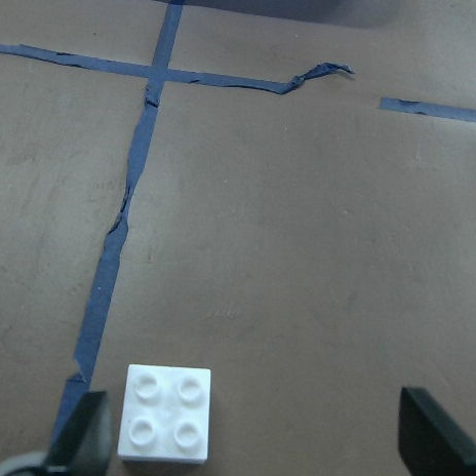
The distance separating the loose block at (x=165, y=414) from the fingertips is 3.5 centimetres.
